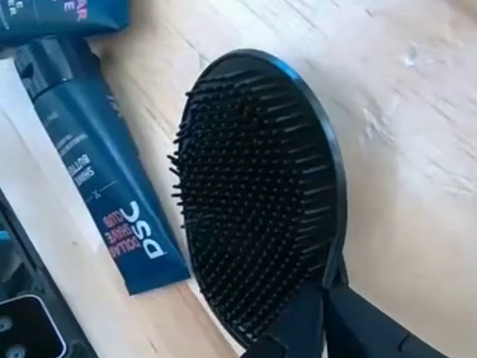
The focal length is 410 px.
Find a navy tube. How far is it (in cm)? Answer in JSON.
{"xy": [56, 61], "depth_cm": 16.1}
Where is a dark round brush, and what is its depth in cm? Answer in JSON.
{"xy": [256, 160], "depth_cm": 11.7}
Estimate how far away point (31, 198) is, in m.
0.23
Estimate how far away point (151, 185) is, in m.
0.16
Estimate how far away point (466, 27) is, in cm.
8.9
